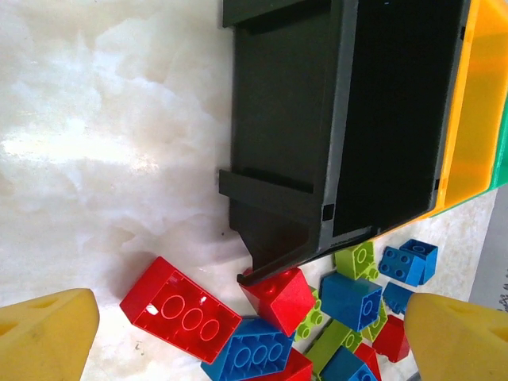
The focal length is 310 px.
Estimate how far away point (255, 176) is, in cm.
16.8
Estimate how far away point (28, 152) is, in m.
0.125
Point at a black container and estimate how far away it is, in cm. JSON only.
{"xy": [278, 119], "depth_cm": 14.8}
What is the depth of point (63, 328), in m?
0.079
